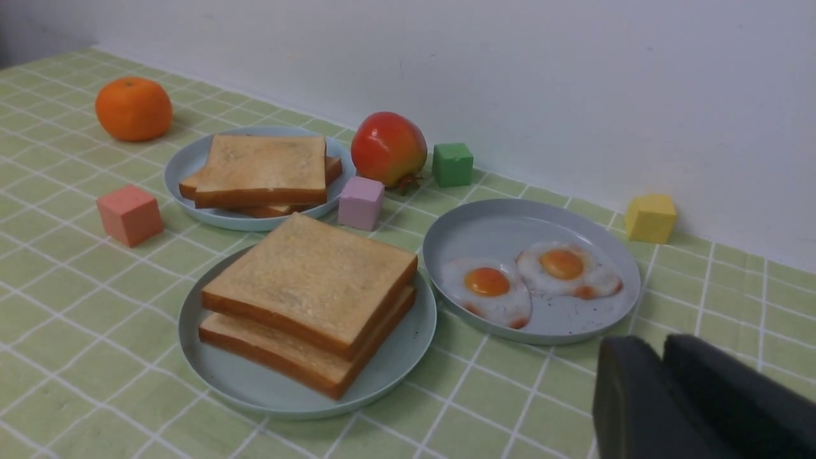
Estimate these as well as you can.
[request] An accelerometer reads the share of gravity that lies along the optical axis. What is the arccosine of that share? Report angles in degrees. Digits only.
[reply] 54
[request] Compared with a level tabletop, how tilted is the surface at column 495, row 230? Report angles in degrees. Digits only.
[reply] 3
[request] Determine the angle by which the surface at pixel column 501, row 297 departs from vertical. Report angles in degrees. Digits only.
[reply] 84
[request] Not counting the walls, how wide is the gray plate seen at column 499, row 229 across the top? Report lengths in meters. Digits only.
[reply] 0.173
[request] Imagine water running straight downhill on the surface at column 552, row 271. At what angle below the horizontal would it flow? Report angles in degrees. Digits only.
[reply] 9
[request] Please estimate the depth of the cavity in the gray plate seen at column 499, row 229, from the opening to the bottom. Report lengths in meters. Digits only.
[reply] 0.015
